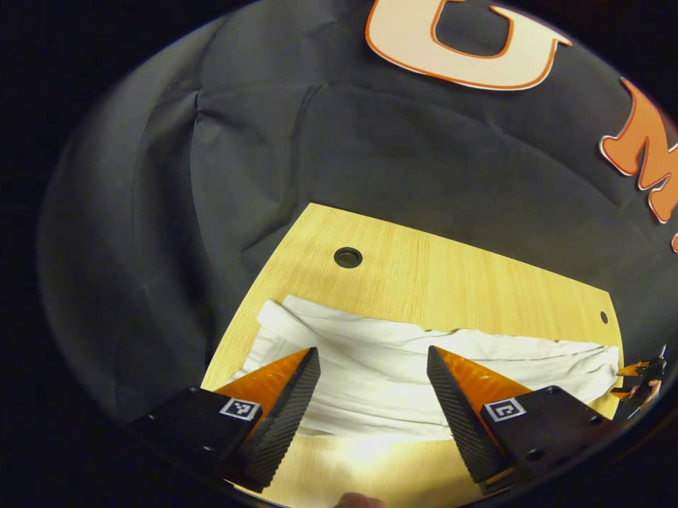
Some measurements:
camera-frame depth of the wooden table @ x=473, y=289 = 42.5 cm
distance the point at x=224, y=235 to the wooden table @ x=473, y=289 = 56.6 cm
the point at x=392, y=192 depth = 47.6 cm
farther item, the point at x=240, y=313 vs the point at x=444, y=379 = the point at x=240, y=313
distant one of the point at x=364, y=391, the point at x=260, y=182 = the point at x=260, y=182
